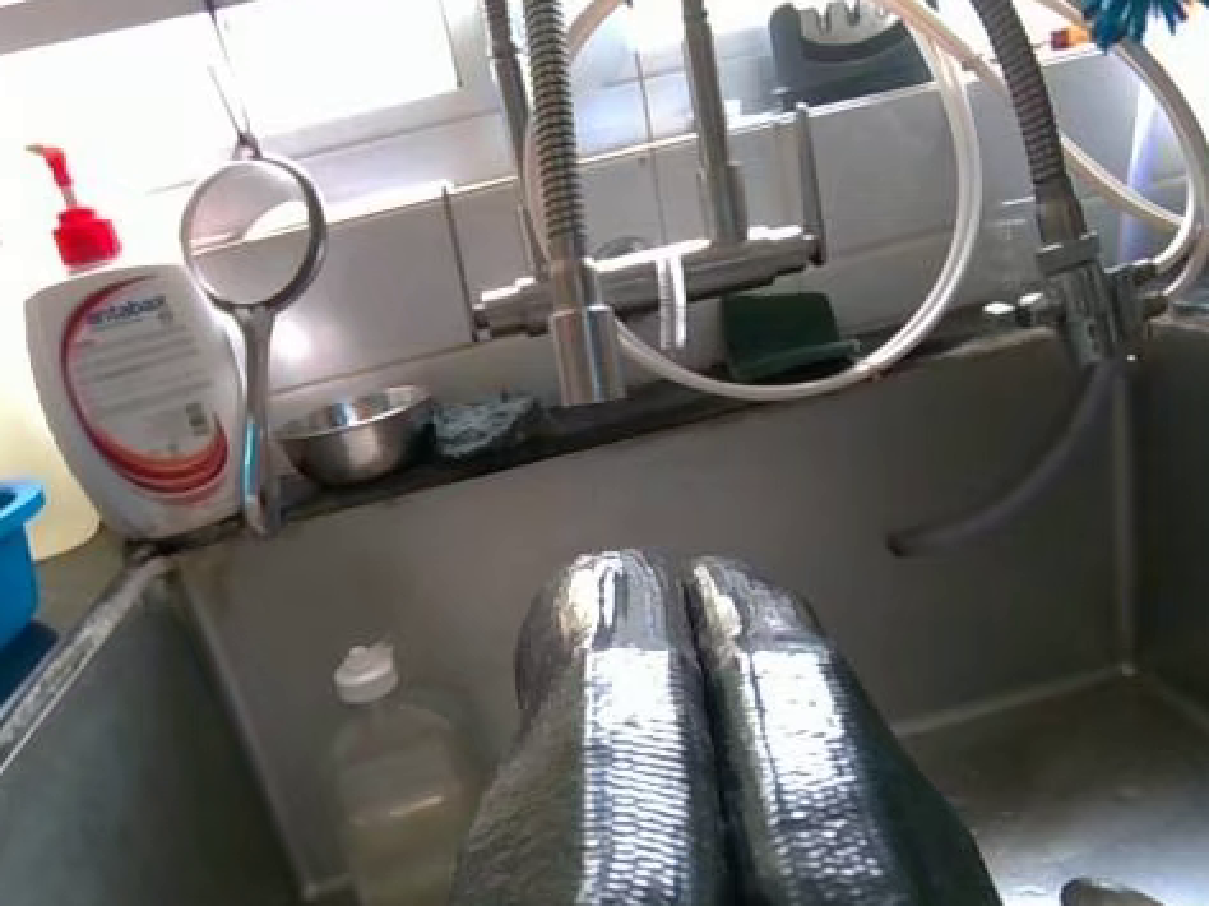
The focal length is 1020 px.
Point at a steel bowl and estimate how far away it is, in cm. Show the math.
Location: (363, 437)
Opposite edges: (288, 459), (428, 420)
Apparent size = √((428 - 288)² + (459 - 420)²) = 145 px
Real size ≈ 7.5 cm
Distance = focal length × real size / apparent size = 1020 × 7.5 / 145 = 52.8 cm
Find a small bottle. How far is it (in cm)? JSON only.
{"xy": [406, 800], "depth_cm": 49.9}
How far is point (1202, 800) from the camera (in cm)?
51.6
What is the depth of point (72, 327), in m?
0.482
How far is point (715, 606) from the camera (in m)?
0.083
